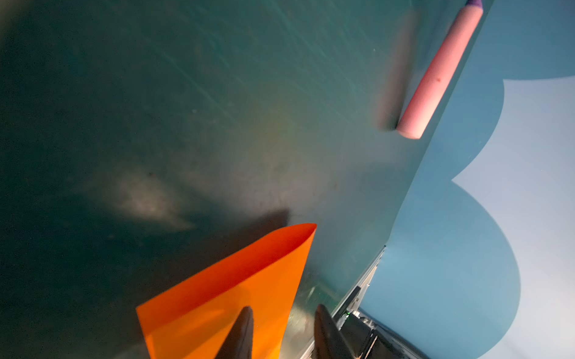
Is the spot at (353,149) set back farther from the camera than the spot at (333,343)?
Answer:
yes
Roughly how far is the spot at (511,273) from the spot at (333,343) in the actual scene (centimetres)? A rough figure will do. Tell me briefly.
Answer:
My estimate is 65 cm.
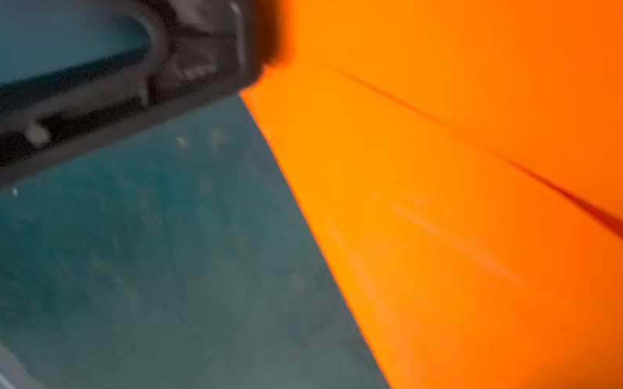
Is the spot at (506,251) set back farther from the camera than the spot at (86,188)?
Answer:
no
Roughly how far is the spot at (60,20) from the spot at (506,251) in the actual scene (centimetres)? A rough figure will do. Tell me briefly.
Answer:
My estimate is 11 cm.
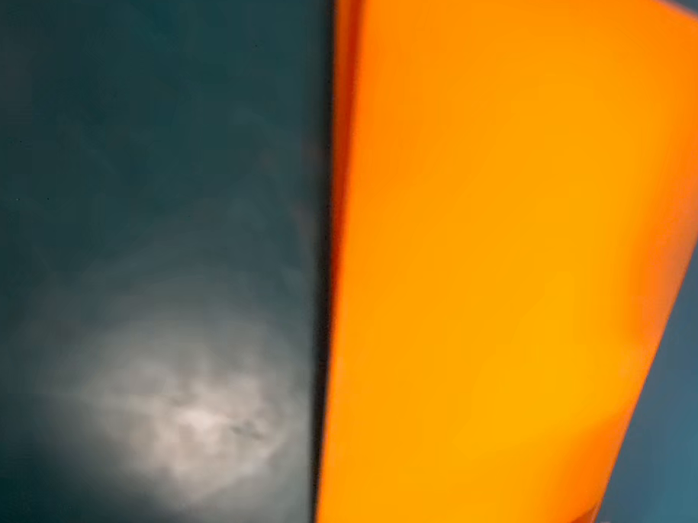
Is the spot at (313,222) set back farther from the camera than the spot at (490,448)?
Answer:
no
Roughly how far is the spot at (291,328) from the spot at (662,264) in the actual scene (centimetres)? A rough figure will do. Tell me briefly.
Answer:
My estimate is 10 cm.
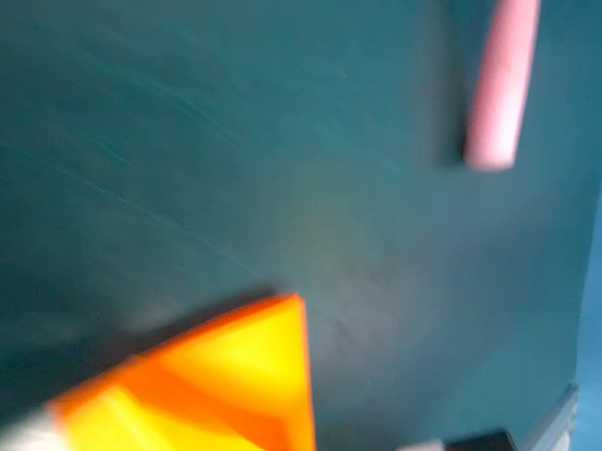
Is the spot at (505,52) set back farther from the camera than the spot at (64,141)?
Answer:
yes
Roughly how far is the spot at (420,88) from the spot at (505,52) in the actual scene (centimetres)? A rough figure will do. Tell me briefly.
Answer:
My estimate is 5 cm.
